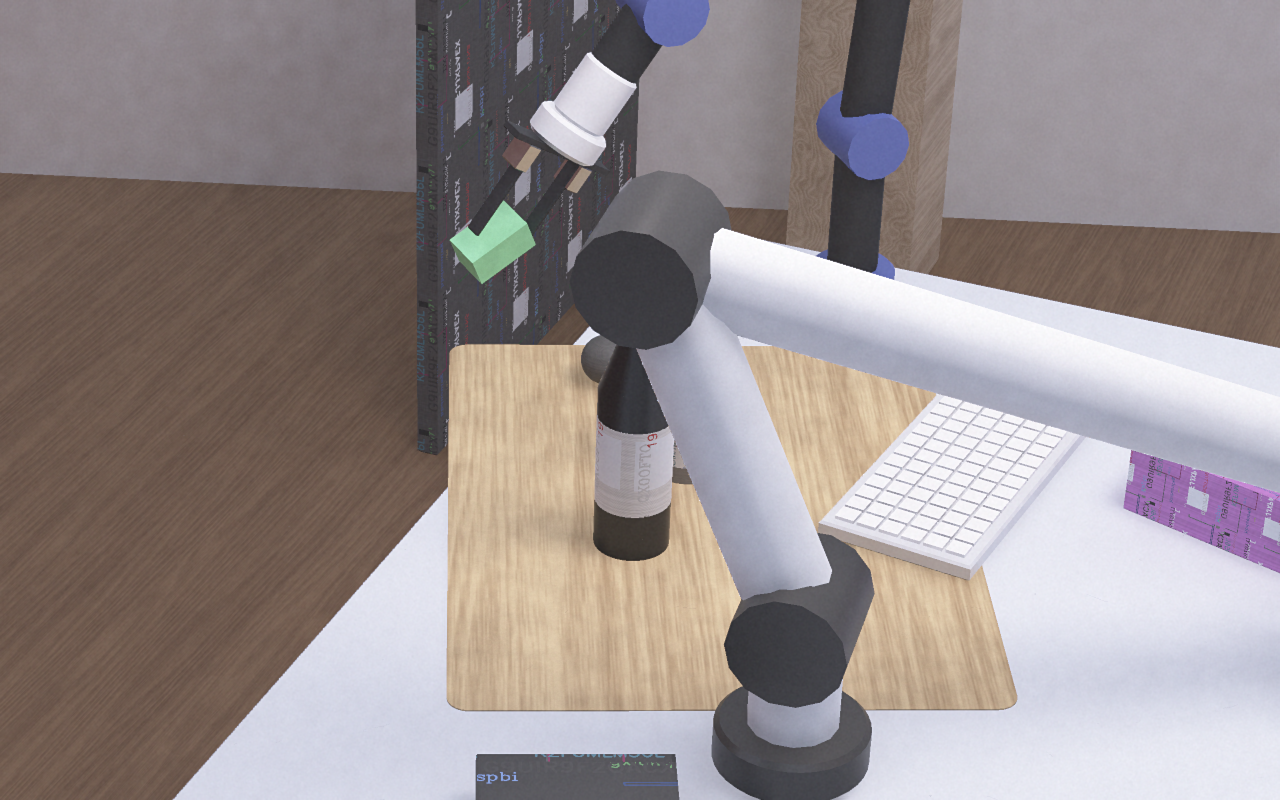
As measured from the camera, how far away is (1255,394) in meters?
2.10

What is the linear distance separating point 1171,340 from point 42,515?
1937 millimetres

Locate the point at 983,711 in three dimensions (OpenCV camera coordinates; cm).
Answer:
(25.0, 22.7, 218.5)

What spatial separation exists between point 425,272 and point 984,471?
5.918 ft

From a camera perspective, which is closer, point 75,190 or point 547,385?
point 547,385

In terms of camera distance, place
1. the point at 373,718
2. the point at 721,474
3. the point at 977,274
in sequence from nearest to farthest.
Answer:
the point at 721,474, the point at 373,718, the point at 977,274

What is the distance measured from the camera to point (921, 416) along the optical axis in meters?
2.52

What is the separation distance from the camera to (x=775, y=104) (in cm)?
490.2

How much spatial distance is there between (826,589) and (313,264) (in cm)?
283.7

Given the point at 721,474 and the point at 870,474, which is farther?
the point at 870,474

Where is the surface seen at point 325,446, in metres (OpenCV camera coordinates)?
(-0.450, 0.066, 4.291)

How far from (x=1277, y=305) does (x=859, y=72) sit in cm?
231.7

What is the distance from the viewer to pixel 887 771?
211.9cm

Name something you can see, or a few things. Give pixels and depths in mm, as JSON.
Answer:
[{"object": "block", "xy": [493, 244], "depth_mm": 2530}, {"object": "keyboard", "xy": [950, 486], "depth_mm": 2419}]

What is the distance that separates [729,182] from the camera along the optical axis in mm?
4976

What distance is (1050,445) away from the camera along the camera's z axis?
8.137 ft

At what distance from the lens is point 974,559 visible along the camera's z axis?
233.2cm

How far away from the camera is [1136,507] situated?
2.42m
